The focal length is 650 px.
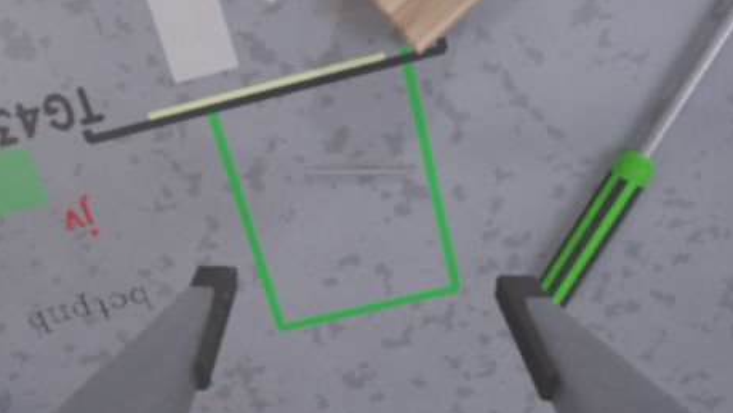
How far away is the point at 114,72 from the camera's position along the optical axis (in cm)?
23.5

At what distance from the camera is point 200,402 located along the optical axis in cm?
28.9

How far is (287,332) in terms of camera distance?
278mm

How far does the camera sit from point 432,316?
0.279 meters

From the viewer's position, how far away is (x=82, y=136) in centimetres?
24.3

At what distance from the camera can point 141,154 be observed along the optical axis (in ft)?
0.811

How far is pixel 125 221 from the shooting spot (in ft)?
0.842

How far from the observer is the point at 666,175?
26.1cm

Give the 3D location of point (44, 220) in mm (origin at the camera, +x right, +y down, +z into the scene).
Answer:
(-129, 5, 255)

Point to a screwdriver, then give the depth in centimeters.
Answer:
(637,164), 24.5 centimeters

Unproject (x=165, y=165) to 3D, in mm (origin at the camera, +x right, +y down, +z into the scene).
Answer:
(-78, -16, 249)
